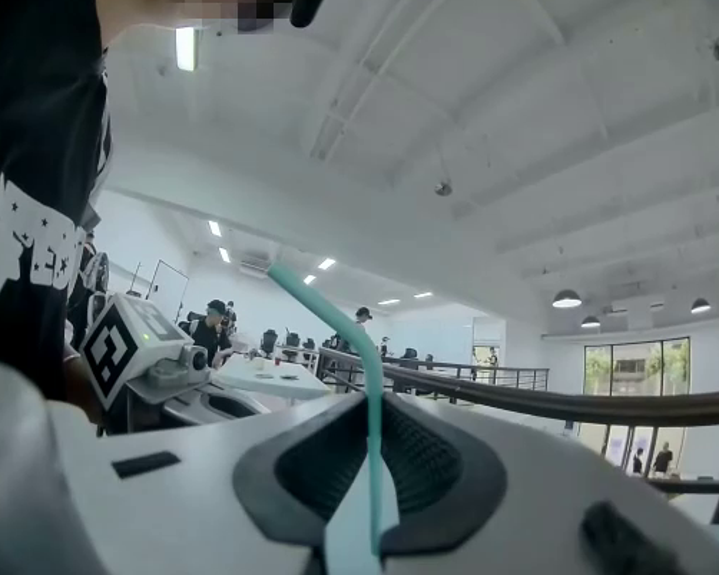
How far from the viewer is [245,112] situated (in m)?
2.18

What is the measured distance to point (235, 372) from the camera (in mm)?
1434

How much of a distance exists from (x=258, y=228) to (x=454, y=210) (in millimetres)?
3280

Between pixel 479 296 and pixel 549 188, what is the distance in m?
2.34

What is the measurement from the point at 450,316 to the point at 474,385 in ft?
16.16

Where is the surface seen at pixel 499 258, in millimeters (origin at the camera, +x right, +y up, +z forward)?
(3234, 678, 4452)

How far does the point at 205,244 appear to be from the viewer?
16.935ft

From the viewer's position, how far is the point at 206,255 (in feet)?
16.71

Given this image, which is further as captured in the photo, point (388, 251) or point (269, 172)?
point (388, 251)

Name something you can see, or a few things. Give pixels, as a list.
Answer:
- teal straw [317,303]

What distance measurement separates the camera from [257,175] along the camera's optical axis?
2453 millimetres

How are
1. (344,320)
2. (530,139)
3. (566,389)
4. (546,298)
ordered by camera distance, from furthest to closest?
(546,298)
(566,389)
(530,139)
(344,320)

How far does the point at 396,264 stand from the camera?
10.482ft

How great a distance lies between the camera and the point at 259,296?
5.51 m

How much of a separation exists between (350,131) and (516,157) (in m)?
2.30

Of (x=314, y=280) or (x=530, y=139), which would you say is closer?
(x=530, y=139)

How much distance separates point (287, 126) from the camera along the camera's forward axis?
7.939ft

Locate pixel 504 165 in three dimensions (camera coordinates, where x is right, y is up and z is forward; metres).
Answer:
(2.072, 1.778, 2.510)
